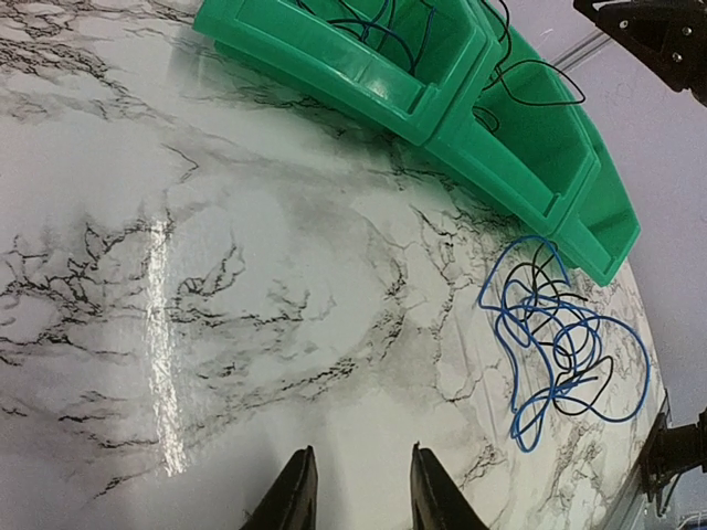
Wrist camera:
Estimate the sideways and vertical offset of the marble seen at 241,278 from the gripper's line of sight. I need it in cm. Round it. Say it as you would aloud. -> Four centimetres left and three centimetres up.
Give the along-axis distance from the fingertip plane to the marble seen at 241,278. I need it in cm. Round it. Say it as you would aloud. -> Five centimetres.
